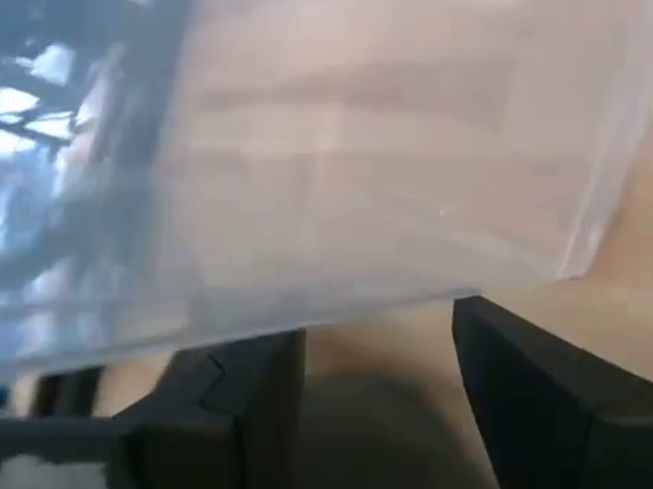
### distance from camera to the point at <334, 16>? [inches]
10.5 in

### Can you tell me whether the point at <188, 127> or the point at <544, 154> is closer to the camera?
The point at <544, 154>

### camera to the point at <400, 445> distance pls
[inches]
7.6 in

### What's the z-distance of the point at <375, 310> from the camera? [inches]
8.4 in

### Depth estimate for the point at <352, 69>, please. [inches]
9.9 in

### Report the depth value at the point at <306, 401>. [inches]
9.2 in

